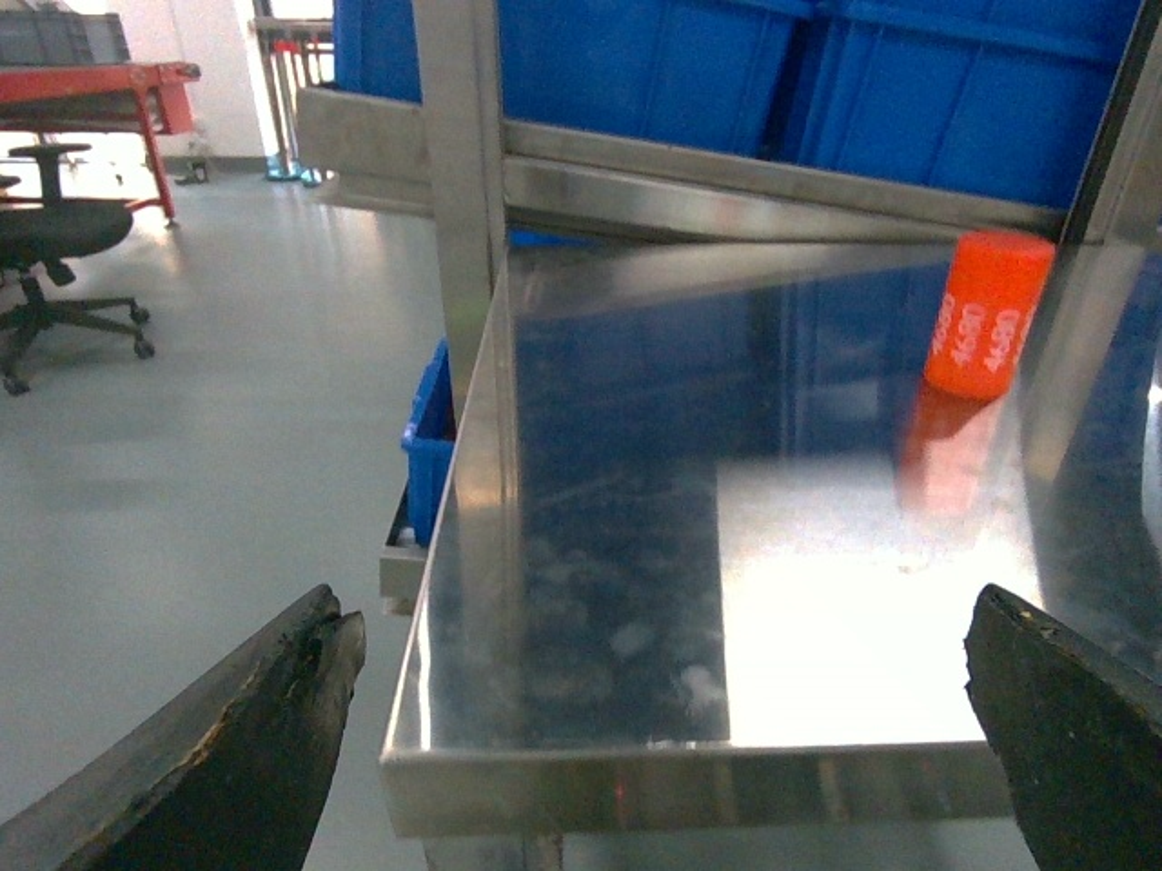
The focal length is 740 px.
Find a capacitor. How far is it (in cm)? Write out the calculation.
Pixel: (988, 313)
Edges: (942, 301), (1027, 325)
Span in pixels = √((1027 − 942)² + (325 − 301)²) = 88 px
Actual span ≈ 4.5 cm
Depth = focal length × actual span ÷ span in pixels = 740 × 4.5 ÷ 88 = 37.8 cm
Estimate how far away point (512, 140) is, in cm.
70.4
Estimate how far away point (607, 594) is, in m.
0.28
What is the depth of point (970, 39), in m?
0.69
